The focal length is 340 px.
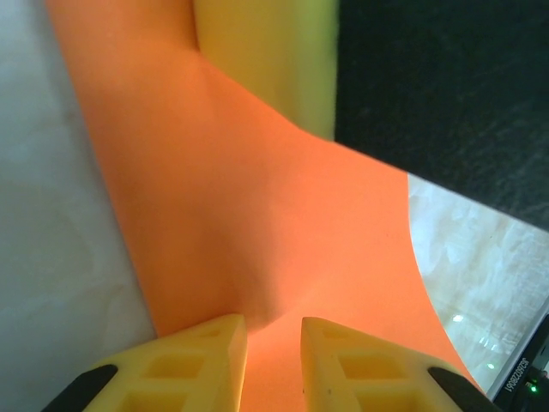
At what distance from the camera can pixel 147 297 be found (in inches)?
2.94

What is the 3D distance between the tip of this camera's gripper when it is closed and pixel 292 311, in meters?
0.016

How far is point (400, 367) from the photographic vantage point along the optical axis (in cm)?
6.4

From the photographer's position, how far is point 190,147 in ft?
0.243

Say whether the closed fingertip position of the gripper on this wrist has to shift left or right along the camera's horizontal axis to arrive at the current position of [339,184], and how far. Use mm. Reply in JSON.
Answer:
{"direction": "right", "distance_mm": 22}

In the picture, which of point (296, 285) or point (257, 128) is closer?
point (257, 128)

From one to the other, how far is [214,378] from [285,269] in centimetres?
4.7

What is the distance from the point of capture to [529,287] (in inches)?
11.60

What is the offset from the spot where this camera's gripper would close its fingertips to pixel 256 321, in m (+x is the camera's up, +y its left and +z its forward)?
(0.001, 0.004, 0.007)

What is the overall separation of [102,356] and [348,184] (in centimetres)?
8.5

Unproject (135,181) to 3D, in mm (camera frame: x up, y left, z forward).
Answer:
(6, 27, 68)

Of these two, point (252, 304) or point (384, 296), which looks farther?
point (384, 296)

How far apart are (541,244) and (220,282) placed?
31.2 centimetres

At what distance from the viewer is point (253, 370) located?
0.339 ft

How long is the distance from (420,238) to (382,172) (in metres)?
0.044

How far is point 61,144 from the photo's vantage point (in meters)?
0.058

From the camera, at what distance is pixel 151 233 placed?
2.85 inches

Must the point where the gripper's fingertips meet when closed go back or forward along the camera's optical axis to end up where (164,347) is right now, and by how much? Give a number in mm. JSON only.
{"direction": "back", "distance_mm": 22}

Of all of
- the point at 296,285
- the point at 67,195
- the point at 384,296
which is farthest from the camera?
the point at 384,296

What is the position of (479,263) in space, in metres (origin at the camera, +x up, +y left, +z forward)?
(-0.033, -0.127, 0.201)

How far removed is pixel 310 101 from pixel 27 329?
0.064m

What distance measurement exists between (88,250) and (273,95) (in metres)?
0.046

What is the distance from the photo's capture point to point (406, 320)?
0.518 ft

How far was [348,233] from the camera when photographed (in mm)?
118

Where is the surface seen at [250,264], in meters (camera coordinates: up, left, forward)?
(-0.016, 0.005, 0.094)

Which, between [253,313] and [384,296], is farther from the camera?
[384,296]

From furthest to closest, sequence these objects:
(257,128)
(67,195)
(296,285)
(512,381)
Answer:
(512,381)
(296,285)
(257,128)
(67,195)
